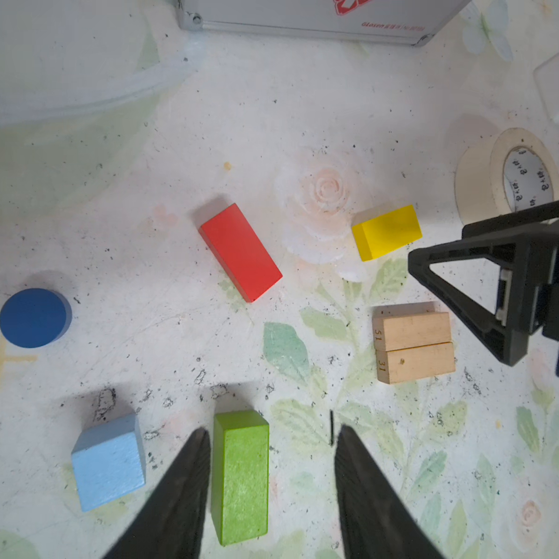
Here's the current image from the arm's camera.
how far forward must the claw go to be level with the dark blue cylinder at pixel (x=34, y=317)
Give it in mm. 81 mm
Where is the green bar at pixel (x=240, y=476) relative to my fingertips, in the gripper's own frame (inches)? Left by 0.7 in, down by 4.0 in, forward by 2.2 in
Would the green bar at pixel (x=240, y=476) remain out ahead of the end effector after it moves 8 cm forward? No
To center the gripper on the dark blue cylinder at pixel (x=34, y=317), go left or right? Left
